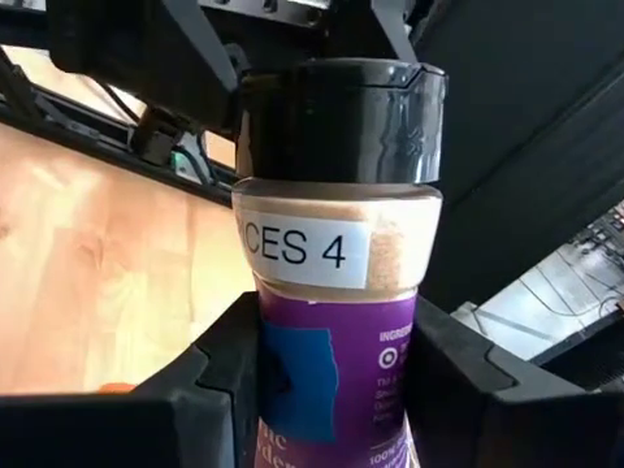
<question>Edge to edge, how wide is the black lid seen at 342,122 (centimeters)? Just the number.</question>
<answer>2.1</answer>
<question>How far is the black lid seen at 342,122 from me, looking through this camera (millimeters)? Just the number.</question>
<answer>74</answer>
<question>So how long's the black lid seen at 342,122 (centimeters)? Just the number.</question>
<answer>3.9</answer>
